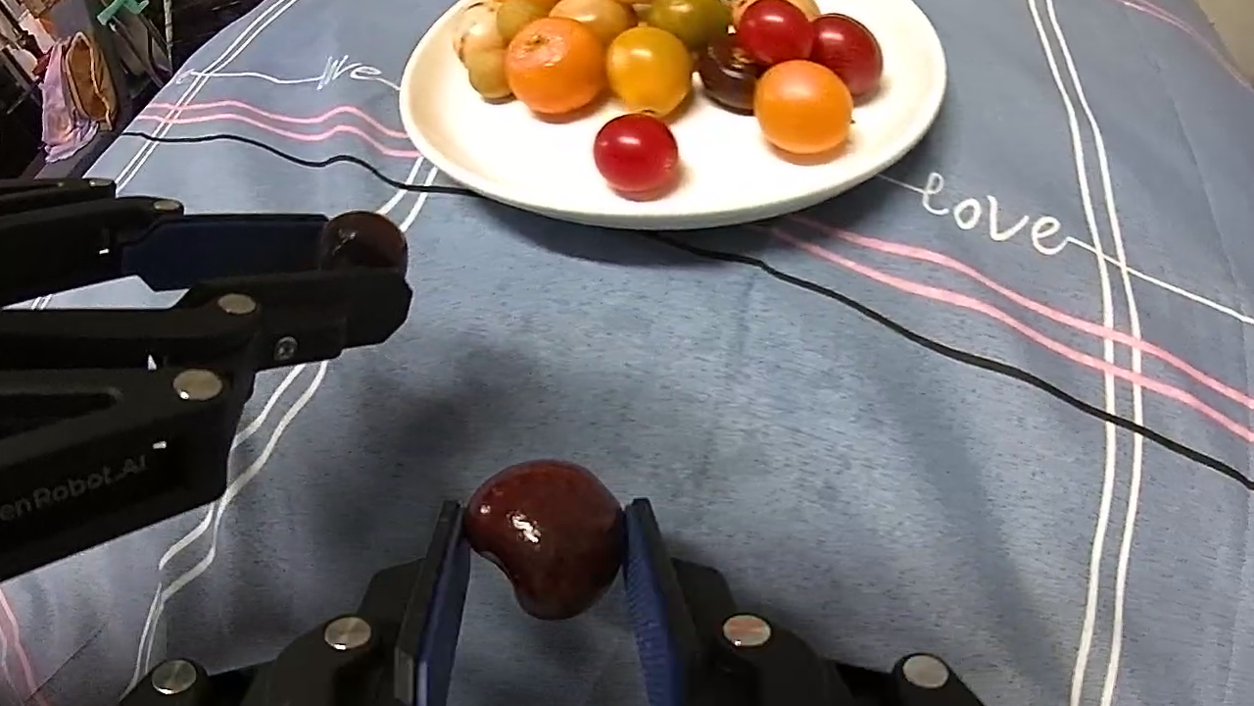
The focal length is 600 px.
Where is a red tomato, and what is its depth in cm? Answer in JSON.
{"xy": [772, 28], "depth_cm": 19.9}
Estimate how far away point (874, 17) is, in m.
0.231
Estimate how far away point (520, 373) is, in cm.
20.9
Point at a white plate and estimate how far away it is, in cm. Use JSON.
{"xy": [538, 166], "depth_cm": 24.7}
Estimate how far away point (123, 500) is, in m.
0.062
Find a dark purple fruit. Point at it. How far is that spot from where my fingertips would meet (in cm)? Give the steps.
Where the fingertips would meet: pixel (554, 532), depth ≈ 12.9 cm
Dark purple fruit: pixel (544, 520), depth ≈ 10.8 cm
Ahead = object depth − fingertip depth = 10.8 − 12.9 = -2.1 cm
Right of the fingertips ≈ -0.2 cm
Down from the fingertips ≈ -0.8 cm
Total distance = √(ahead² + right² + down²) = √((-2.1)² + (-0.2)² + (-0.8)²) = 2.3 cm
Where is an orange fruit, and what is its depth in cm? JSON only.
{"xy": [554, 64], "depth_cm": 23.3}
